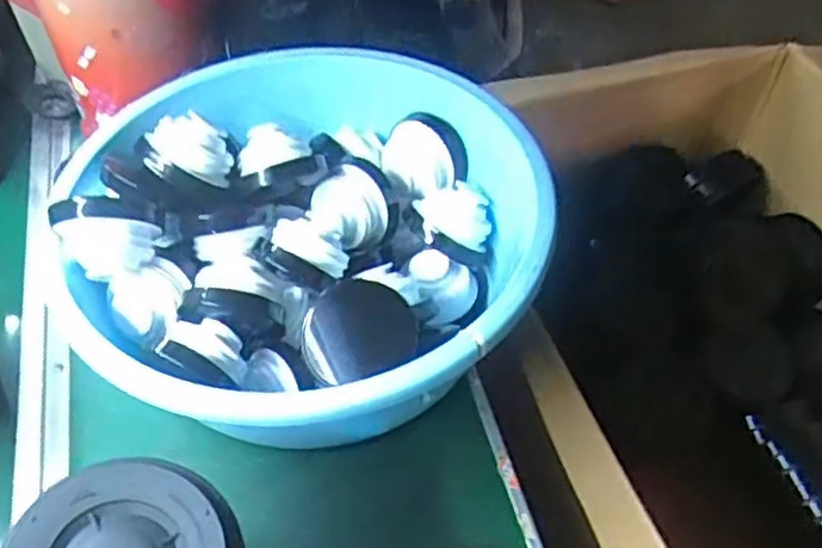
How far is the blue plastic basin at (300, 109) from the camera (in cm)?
56.9
